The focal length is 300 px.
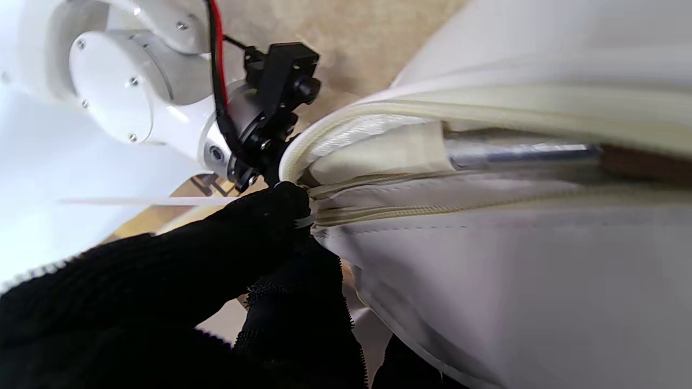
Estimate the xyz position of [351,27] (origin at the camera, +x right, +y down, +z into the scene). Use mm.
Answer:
(10, -136, 226)

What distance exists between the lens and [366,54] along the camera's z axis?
233 millimetres

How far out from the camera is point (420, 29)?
0.188 metres

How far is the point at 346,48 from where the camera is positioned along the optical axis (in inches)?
9.59

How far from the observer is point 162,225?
90.2 cm

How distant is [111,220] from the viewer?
86.8 cm

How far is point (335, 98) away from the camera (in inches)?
11.73

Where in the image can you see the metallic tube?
(518,154)

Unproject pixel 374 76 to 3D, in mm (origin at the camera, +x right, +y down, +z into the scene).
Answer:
(29, -105, 242)

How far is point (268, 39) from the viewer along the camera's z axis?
314mm

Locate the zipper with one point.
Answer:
(486, 208)

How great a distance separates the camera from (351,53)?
0.798 feet
